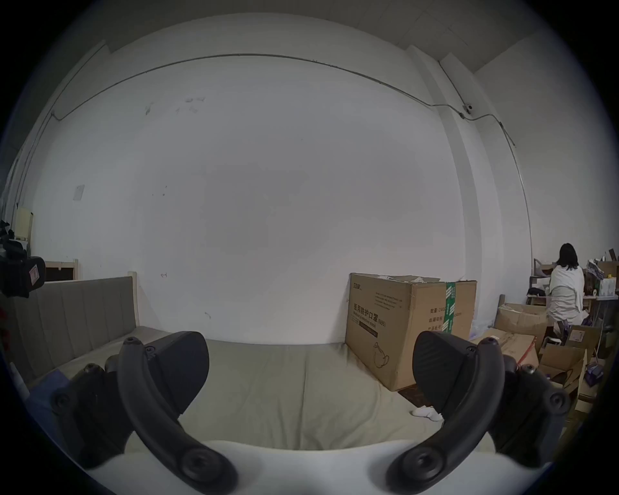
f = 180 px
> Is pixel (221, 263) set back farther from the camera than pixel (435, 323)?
Yes.
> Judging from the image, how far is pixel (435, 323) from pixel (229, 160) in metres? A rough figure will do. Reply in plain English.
Estimated: 1.52 m.
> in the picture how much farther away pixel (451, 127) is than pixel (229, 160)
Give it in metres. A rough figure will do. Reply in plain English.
Approximately 0.46 m.
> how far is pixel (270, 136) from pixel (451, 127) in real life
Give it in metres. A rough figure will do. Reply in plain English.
Around 2.29 m, point to point.
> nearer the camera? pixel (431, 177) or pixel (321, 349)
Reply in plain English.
That would be pixel (321, 349).
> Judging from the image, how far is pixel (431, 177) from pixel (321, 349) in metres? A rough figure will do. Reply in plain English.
Around 1.81 m, point to point.
